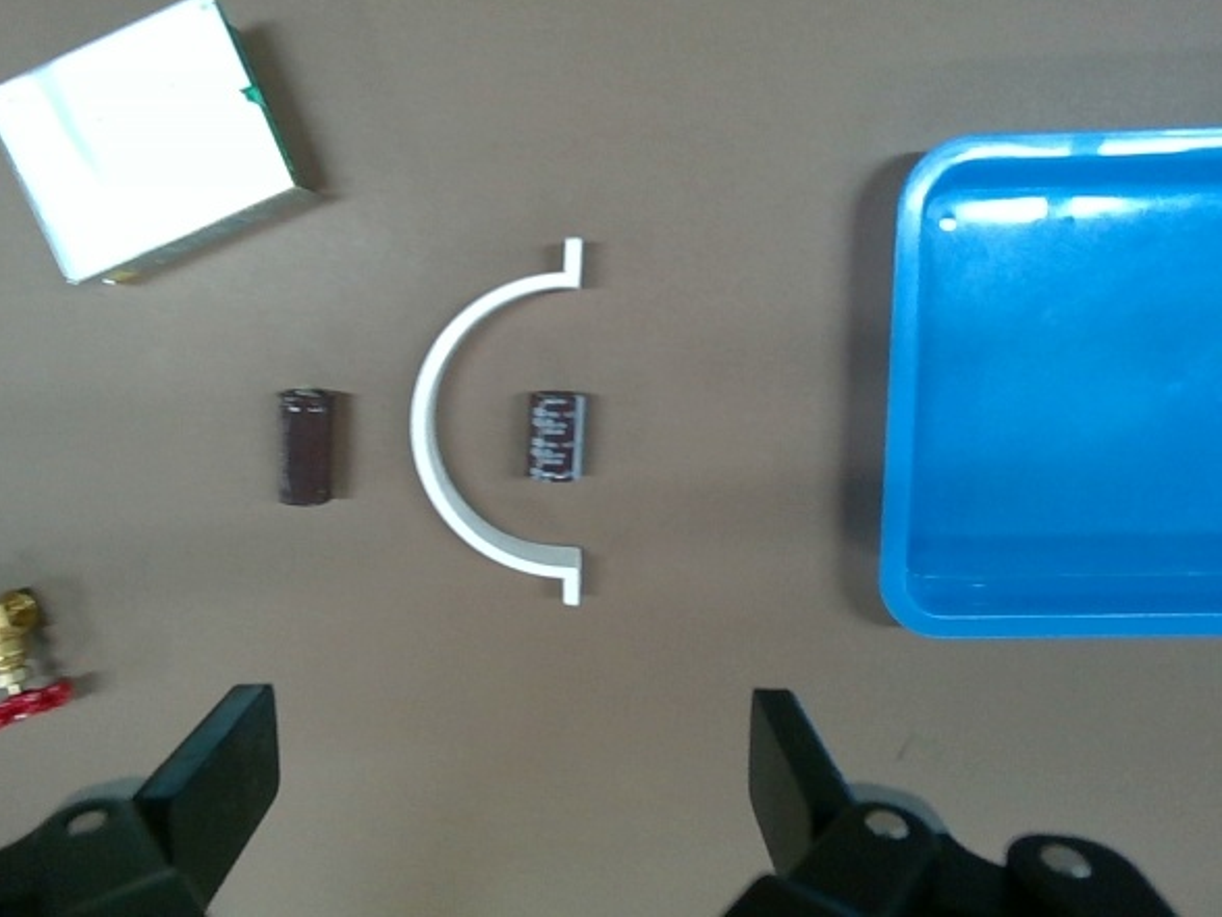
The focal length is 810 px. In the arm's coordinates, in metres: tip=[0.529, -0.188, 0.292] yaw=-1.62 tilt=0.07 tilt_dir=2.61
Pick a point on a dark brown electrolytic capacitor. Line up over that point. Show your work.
Dark brown electrolytic capacitor: at (304, 408)
Spot straight below the gripper: (560, 469)
Offset right in the image ≈ -0.138 m
Offset up in the image ≈ 0.034 m
Image right, in the arm's axes = (cos(yaw), sin(yaw)) = (cos(-1.62), sin(-1.62)) = (-0.049, -0.999)
Image up, in the arm's axes = (-sin(yaw), cos(yaw)) = (0.999, -0.049)
Move = offset right × image right + offset up × image up = -0.138 × (-0.049, -0.999) + 0.034 × (0.999, -0.049) = (0.041, 0.136) m
New position = tip + move = (0.529, -0.188) + (0.041, 0.136) = (0.570, -0.052) m
Length of the move = √(0.041² + 0.136²) = 0.142 m
Lined up before the move (within 0.02 m)? 0.142 ≥ 0.02, so no
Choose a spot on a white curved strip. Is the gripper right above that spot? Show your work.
White curved strip: at (537, 558)
Spot straight below the gripper: (560, 469)
Offset right in the image ≈ -0.014 m
Offset up in the image ≈ -0.054 m
Image right, in the arm's axes = (cos(yaw), sin(yaw)) = (cos(-1.62), sin(-1.62)) = (-0.049, -0.999)
Image up, in the arm's axes = (-sin(yaw), cos(yaw)) = (0.999, -0.049)
Move = offset right × image right + offset up × image up = -0.014 × (-0.049, -0.999) + (-0.054) × (0.999, -0.049) = (-0.053, 0.017) m
New position = tip + move = (0.529, -0.188) + (-0.053, 0.017) = (0.476, -0.171) m
Length of the move = √((-0.053)² + 0.017²) = 0.056 m
Lined up (within 0.02 m)? 0.056 ≥ 0.02, so no
